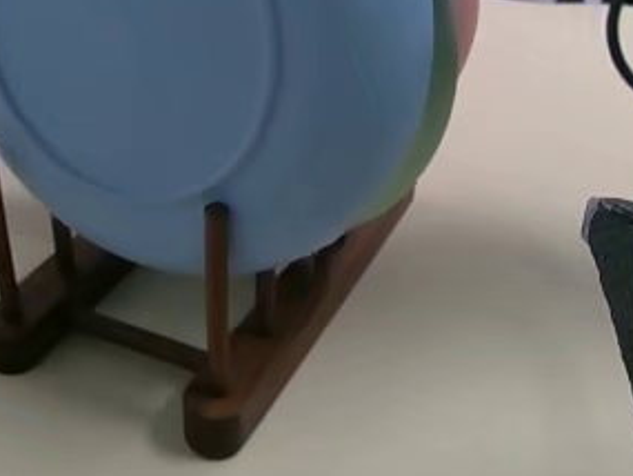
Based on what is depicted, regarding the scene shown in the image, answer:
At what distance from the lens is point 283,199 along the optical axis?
0.277 m

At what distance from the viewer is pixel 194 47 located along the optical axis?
25.7 cm

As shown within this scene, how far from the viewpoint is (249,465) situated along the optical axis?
311 millimetres

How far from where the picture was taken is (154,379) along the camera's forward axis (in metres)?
0.343

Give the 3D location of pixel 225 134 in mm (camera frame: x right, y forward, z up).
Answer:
(-28, 269, 32)

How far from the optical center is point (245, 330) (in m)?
0.344

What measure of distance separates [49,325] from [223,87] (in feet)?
0.476

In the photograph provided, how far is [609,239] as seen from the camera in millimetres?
102

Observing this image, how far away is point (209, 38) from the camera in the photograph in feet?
0.834

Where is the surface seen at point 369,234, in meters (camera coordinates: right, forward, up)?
(0.023, 0.407, 0.002)

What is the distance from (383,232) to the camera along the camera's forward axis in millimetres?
423

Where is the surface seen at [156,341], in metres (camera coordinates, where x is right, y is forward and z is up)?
(-0.063, 0.345, -0.041)

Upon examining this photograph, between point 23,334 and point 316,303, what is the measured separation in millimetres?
116

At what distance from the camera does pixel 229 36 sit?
0.251m

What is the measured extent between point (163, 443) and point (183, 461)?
11 mm
